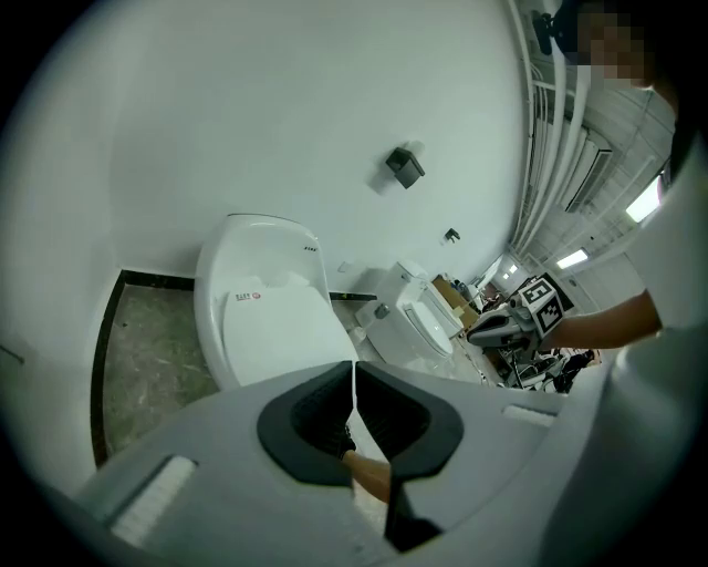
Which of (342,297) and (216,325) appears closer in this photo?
(216,325)

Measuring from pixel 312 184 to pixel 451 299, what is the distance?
2205mm

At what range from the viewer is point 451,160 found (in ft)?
2.909

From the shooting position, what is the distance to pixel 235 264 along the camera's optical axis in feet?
1.276

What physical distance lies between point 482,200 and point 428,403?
2181 millimetres

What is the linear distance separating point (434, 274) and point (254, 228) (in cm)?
230.9

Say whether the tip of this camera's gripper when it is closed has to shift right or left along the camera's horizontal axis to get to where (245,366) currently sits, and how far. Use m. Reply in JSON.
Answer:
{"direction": "left", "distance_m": 0.242}

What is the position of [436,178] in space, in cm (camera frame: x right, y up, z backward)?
(56.2, 68.2, -95.8)

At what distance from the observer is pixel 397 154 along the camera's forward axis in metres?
0.689

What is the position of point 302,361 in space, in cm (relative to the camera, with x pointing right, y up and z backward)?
(-12.9, -21.0, -39.5)

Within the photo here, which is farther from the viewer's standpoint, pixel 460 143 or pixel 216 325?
pixel 460 143

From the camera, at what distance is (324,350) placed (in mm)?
464

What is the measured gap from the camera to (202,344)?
30.9cm

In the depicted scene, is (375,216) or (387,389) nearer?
(387,389)

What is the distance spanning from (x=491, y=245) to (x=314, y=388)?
415.6cm

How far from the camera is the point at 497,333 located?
25.1cm

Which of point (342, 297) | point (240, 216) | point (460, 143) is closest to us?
point (240, 216)

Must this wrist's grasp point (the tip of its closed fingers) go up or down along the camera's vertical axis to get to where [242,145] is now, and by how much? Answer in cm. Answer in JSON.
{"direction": "up", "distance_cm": 52.3}

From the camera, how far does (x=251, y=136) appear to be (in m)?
0.418

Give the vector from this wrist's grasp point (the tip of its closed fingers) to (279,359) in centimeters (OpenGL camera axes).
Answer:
(-18.4, -13.7, -25.0)

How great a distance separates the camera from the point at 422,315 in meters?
1.117

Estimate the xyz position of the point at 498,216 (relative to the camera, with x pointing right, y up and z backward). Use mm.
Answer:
(2256, 987, -2019)

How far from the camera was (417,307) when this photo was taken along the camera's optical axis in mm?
1155

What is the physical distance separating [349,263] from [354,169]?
24.26 inches

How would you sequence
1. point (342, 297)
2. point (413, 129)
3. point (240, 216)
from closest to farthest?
point (240, 216), point (413, 129), point (342, 297)

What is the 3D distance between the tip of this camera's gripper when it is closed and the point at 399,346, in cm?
117.6

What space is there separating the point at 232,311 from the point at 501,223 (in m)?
3.691
